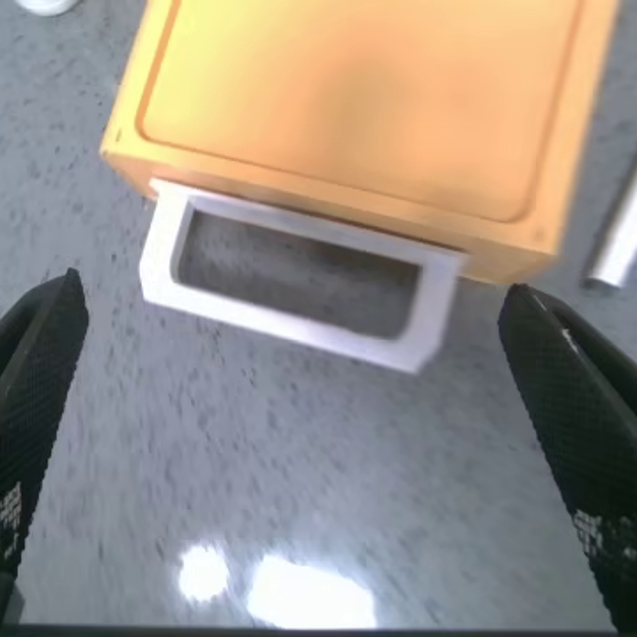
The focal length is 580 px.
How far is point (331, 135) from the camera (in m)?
0.241
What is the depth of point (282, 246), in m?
0.315
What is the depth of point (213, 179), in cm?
24.7
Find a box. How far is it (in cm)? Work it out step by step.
Position in the image: (368, 98)
Edges: (136, 39), (581, 148)
Span in the image = sqrt((581 - 136)^2 + (148 - 39)^2) = 458 px
Actual span ≈ 19.3 cm
Distance from the camera = focal length * actual span / span in the image = 580 * 19.3 / 458 = 24.4 cm
